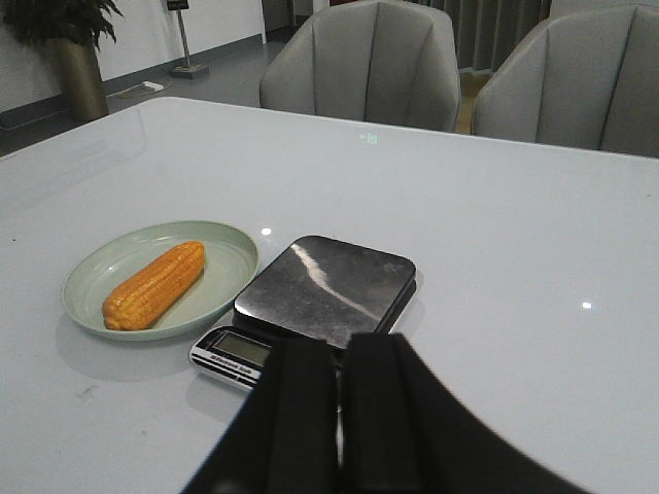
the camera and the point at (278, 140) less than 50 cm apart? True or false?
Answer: false
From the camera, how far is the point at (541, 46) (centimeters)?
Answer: 103.7 cm.
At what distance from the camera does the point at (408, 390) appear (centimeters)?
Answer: I'd estimate 9.1 cm.
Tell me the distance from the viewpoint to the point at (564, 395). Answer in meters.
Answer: 0.404 m from the camera.
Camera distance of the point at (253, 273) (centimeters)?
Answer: Maybe 51.0 cm.
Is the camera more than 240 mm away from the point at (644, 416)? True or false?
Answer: true
